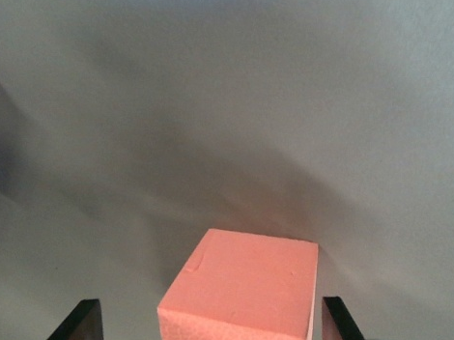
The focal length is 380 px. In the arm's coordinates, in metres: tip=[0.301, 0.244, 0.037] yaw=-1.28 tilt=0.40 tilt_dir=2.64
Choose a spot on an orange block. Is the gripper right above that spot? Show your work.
Orange block: at (241, 315)
Spot straight below the gripper: (213, 302)
Offset right in the image ≈ 0.017 m
Offset up in the image ≈ 0.011 m (measured in the arm's xy plane; from this camera angle, the point appears below the landing spot)
Image right, in the arm's axes = (cos(yaw), sin(yaw)) = (cos(-1.28), sin(-1.28)) = (0.287, -0.958)
Image up, in the arm's axes = (-sin(yaw), cos(yaw)) = (0.958, 0.287)
Move = offset right * image right + offset up * image up = 0.017 * (0.287, -0.958) + 0.011 * (0.958, 0.287) = (0.015, -0.013) m
New position = tip + move = (0.301, 0.244) + (0.015, -0.013) = (0.316, 0.231) m
Distance to move = sqrt(0.015^2 + (-0.013)^2) = 0.01985 m
Lined up (within 0.02 m)? 0.01985 < 0.02, so yes
